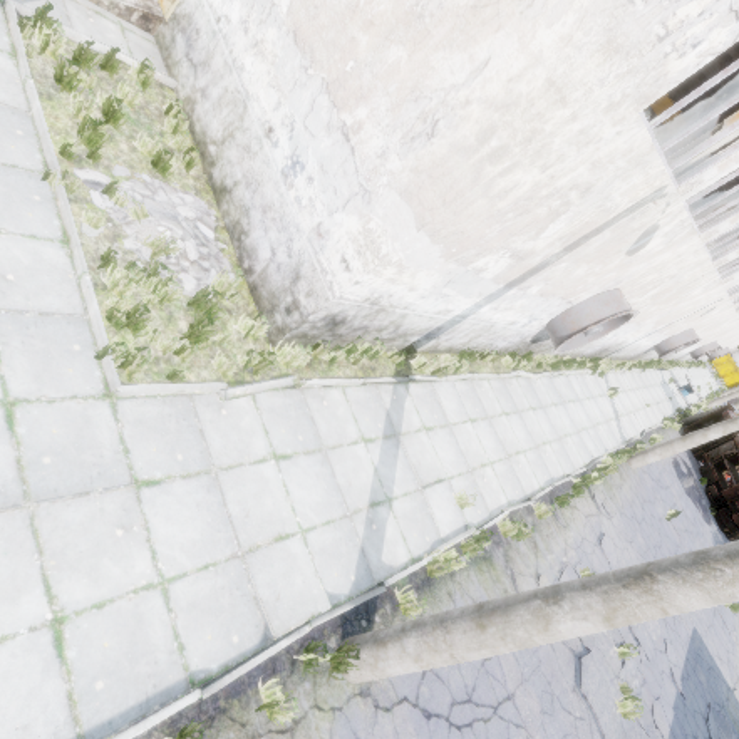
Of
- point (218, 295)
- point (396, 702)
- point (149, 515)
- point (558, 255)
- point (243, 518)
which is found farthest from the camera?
point (558, 255)

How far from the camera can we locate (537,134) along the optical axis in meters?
5.74

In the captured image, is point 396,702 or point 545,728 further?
point 545,728

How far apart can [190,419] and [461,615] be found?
12.1 feet

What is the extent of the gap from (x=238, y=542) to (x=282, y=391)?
7.92 feet

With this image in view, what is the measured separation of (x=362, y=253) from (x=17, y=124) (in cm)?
454

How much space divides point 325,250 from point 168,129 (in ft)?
12.2

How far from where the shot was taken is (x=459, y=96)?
6.24 meters

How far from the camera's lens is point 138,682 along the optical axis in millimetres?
4557

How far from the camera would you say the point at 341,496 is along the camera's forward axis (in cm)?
763

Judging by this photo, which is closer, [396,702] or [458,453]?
[396,702]

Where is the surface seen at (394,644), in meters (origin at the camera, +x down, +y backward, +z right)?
(3.00, -5.83, 0.26)

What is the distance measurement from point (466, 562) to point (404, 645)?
3.70 m

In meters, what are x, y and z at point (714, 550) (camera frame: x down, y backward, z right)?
(1.41, -4.28, 2.68)

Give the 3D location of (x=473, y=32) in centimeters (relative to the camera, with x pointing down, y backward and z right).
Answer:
(-380, -614, 116)

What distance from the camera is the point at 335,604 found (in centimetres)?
663

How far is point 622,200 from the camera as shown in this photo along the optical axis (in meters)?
8.26

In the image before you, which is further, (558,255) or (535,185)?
(558,255)

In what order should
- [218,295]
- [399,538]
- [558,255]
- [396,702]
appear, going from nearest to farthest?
[396,702] < [218,295] < [399,538] < [558,255]

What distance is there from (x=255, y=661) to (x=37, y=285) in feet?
14.9

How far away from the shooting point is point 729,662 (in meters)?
17.6

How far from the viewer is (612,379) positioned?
25.0 meters

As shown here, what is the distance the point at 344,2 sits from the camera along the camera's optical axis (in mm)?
7194
